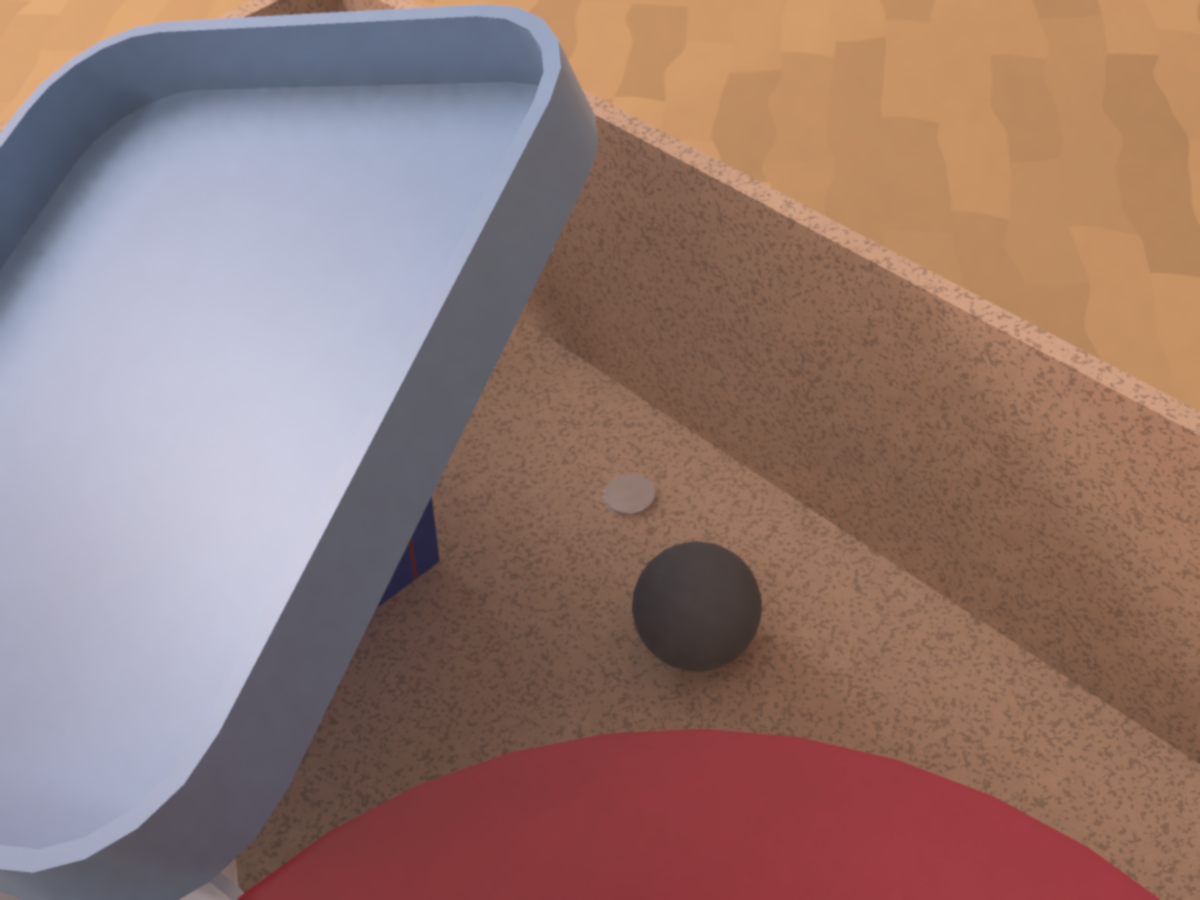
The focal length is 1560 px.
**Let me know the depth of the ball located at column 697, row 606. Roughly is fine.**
roughly 46 centimeters

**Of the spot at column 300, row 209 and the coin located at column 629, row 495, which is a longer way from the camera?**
the coin located at column 629, row 495

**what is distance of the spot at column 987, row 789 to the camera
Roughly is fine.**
roughly 45 centimeters

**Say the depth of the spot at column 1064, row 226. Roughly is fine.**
roughly 63 centimeters

